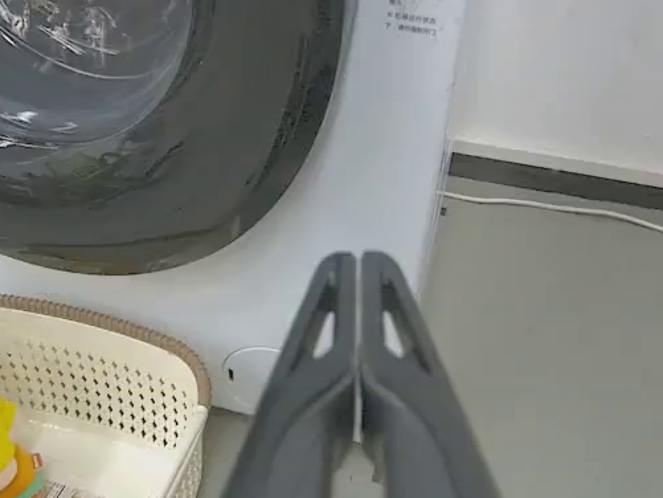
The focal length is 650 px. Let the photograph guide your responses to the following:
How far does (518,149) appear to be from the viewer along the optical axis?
38.17 inches

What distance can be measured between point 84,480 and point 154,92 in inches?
15.37

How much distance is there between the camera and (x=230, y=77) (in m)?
0.374

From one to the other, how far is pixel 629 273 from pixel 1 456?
77.7cm

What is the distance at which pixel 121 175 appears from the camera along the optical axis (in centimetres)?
44.8

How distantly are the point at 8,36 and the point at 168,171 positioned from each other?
0.199 metres

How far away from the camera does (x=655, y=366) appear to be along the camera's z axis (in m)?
0.764

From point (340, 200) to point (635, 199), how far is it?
68.2 centimetres

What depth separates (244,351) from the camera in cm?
59.3

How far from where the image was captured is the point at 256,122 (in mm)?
380

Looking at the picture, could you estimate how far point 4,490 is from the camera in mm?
558

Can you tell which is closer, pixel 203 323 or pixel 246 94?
pixel 246 94

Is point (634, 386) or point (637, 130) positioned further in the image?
point (637, 130)

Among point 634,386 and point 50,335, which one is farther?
point 634,386

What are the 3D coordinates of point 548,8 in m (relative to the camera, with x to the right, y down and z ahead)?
(0.283, -0.314, 0.833)

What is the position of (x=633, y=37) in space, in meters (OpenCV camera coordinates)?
(0.392, -0.275, 0.828)

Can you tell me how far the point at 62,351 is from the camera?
2.040 ft

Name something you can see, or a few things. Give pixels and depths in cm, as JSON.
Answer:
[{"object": "door", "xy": [0, 1], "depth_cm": 48.6}]
